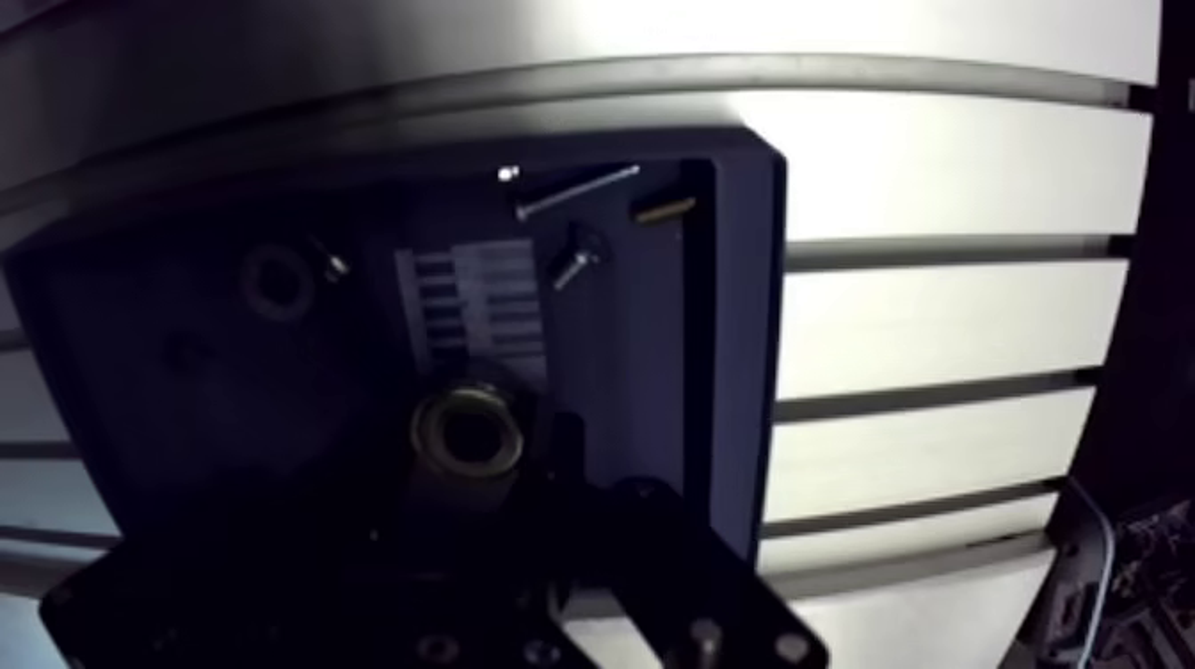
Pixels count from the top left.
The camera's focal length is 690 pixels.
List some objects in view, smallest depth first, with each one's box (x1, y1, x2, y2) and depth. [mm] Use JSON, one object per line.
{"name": "silver bolt", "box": [514, 164, 640, 222], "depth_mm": 157}
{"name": "silver bolt", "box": [308, 235, 350, 283], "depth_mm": 160}
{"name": "silver bolt", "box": [553, 249, 601, 292], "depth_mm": 162}
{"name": "brass ring", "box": [411, 386, 523, 479], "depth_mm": 180}
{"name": "dark blue tray", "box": [5, 130, 782, 557], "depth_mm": 187}

